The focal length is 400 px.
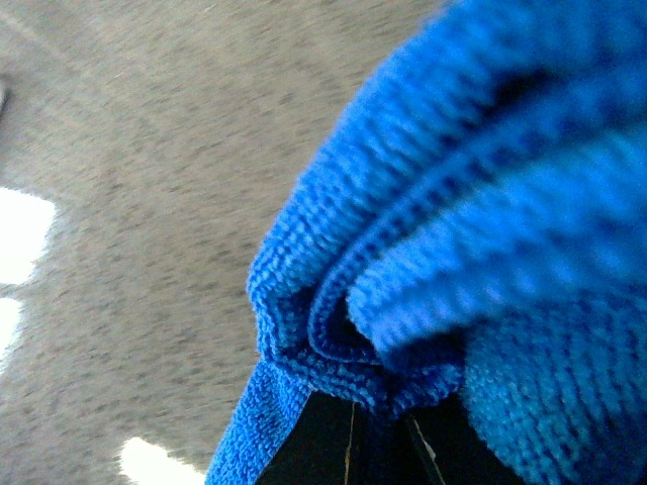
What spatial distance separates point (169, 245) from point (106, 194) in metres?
0.054

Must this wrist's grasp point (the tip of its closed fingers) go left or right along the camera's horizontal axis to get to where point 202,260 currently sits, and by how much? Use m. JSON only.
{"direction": "left", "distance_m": 0.057}

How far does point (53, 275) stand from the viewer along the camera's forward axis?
0.667 ft

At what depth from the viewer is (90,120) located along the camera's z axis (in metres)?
0.217

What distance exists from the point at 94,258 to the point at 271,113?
111mm

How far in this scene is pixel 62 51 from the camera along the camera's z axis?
0.805ft

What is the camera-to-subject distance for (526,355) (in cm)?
6.4

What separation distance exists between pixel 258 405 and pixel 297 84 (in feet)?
0.399

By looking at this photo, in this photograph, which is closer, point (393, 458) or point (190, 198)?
point (393, 458)

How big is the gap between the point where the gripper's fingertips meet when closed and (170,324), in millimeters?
95

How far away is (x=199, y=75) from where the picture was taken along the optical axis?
0.616 feet

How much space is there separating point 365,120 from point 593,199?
3.5 centimetres

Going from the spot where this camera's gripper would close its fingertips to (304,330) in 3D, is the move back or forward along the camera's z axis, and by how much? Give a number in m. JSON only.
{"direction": "back", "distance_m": 0.026}

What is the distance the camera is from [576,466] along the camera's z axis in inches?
2.45

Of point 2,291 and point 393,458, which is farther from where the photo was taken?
point 2,291

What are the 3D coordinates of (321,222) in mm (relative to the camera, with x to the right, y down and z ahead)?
(0, -4, 64)

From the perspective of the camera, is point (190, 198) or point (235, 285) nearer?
point (235, 285)

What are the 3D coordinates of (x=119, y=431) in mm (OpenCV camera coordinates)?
(-83, 75, 163)

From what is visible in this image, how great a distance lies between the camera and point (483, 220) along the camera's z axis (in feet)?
0.198

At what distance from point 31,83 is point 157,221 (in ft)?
0.533

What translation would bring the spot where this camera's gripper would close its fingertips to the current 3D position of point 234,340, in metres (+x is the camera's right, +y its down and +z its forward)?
(-0.041, 0.012, 0.048)

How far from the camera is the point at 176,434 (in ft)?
0.494

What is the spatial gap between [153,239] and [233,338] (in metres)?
0.063

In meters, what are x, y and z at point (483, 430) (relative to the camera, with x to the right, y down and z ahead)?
(0.027, 0.031, 0.067)

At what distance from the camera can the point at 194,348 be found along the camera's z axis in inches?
6.13

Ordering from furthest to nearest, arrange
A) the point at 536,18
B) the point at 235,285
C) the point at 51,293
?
the point at 51,293, the point at 235,285, the point at 536,18

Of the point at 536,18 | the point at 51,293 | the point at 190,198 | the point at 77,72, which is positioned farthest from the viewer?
the point at 77,72
